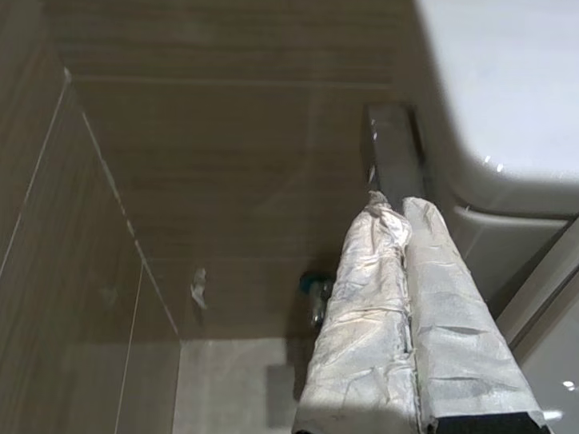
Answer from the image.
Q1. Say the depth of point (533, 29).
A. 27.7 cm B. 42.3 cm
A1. A

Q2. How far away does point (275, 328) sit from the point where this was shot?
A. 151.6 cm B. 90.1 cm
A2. B

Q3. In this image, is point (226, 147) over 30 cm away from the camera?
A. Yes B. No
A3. A

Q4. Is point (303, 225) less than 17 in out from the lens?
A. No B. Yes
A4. A

